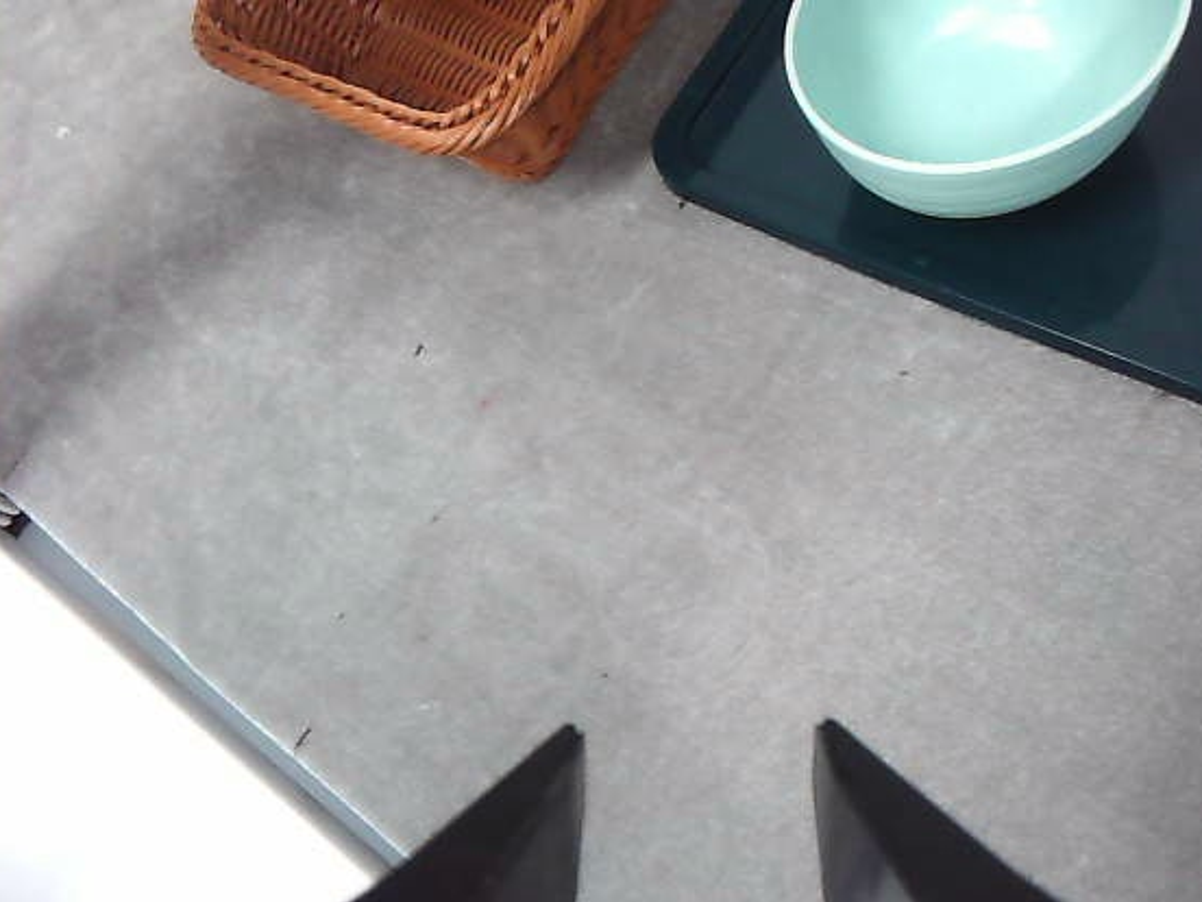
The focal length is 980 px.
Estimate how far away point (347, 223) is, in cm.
44.3
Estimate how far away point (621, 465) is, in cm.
35.5
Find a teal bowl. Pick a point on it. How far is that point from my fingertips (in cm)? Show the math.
Where the fingertips would meet: pixel (702, 755), depth ≈ 12.3 cm
Teal bowl: pixel (961, 107), depth ≈ 35.6 cm
Forward = object depth − fingertip depth = 35.6 − 12.3 = 23.3 cm
Right of the fingertips ≈ 9.5 cm
Down from the fingertips ≈ -17.9 cm
Straight-line distance = √(forward² + right² + down²) = √(23.3² + 9.5² + (-17.9)²) = 30.9 cm
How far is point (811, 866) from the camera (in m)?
0.289
